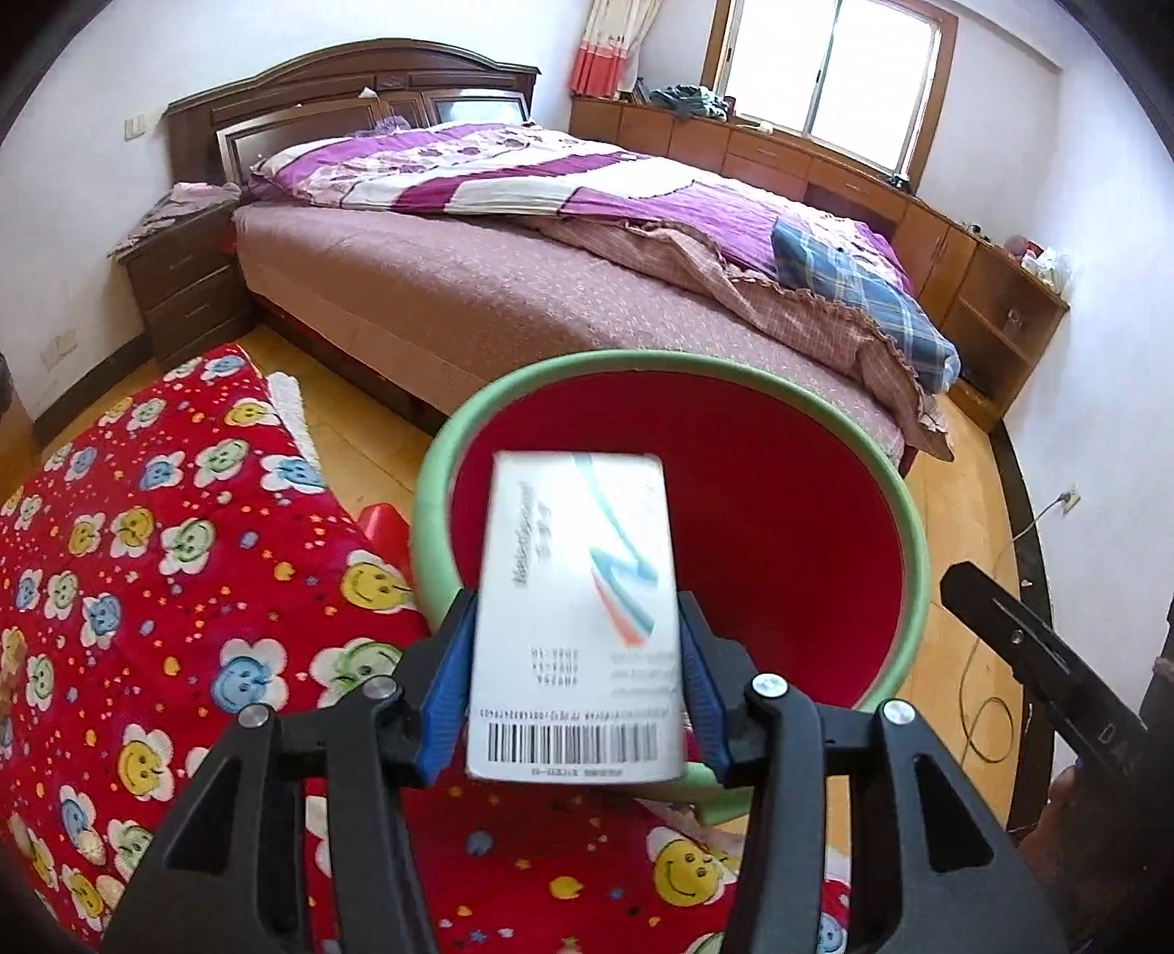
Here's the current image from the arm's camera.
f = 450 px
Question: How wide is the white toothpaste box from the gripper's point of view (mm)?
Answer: 48

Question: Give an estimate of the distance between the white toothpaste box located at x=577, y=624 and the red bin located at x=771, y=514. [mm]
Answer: 234

